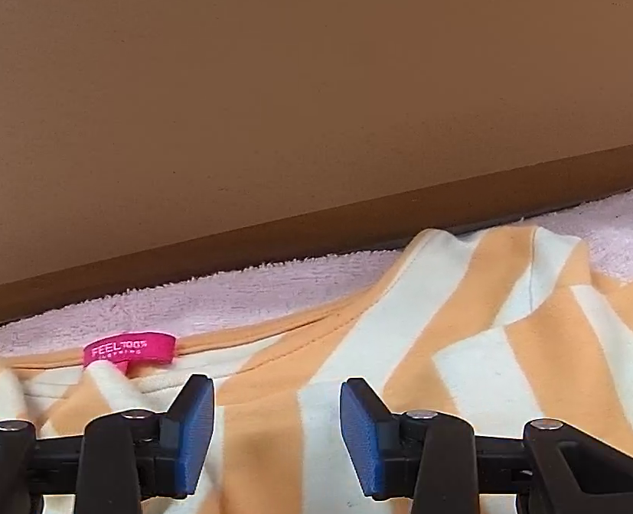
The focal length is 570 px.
How far is the spot at pixel (x=123, y=117) from where the picture was taken?
Answer: Around 21.3 cm.
What's the range from the camera to the spot at pixel (x=70, y=34)?
Answer: Around 18.6 cm.
Say the depth of the spot at pixel (x=271, y=292).
Answer: Around 24.2 cm.
